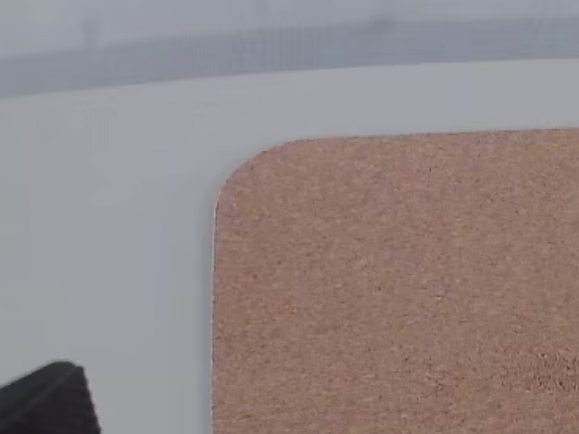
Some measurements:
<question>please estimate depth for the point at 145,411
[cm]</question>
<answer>29.9 cm.</answer>
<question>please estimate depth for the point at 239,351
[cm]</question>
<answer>30.9 cm.</answer>
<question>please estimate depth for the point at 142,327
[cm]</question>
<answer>32.0 cm.</answer>
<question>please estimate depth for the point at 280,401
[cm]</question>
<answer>29.5 cm.</answer>
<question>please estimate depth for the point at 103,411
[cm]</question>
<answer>29.9 cm.</answer>
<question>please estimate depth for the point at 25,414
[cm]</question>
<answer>8.2 cm.</answer>
